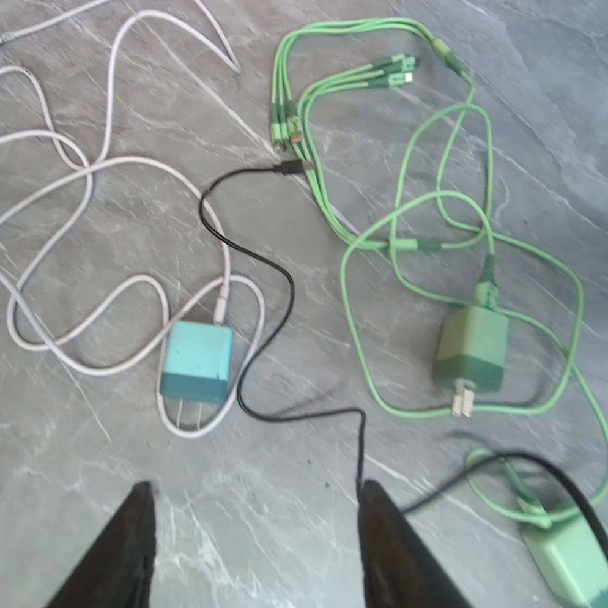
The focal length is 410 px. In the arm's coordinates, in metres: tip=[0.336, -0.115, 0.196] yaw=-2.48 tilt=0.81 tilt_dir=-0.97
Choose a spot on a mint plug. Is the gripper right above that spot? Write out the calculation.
Mint plug: pixel (575, 565)
Going straight down, the gripper lands at: (244, 453)
Error right in the image ≈ 0.186 m
Error up in the image ≈ -0.054 m
Image right, in the arm's axes = (cos(yaw), sin(yaw)) = (cos(-2.48), sin(-2.48)) = (-0.789, -0.614)
Image up, in the arm's axes = (-sin(yaw), cos(yaw)) = (0.614, -0.789)
Move = error right × image right + error up × image up = 0.186 × (-0.789, -0.614) + (-0.054) × (0.614, -0.789) = (-0.180, -0.072) m
New position = tip + move = (0.336, -0.115) + (-0.180, -0.072) = (0.156, -0.187) m
Length of the move = √((-0.180)² + (-0.072)²) = 0.194 m
Lined up (within 0.02 m)? 0.194 ≥ 0.02, so no
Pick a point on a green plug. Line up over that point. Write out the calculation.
Green plug: pixel (471, 350)
Going straight down, the gripper lands at: (244, 453)
Error right in the image ≈ 0.136 m
Error up in the image ≈ 0.056 m
Image right, in the arm's axes = (cos(yaw), sin(yaw)) = (cos(-2.48), sin(-2.48)) = (-0.789, -0.614)
Image up, in the arm's axes = (-sin(yaw), cos(yaw)) = (0.614, -0.789)
Move = error right × image right + error up × image up = 0.136 × (-0.789, -0.614) + 0.056 × (0.614, -0.789) = (-0.073, -0.128) m
New position = tip + move = (0.336, -0.115) + (-0.073, -0.128) = (0.263, -0.243) m
Length of the move = √((-0.073)² + (-0.128)²) = 0.147 m
Lined up before the move (within 0.02 m)? 0.147 ≥ 0.02, so no
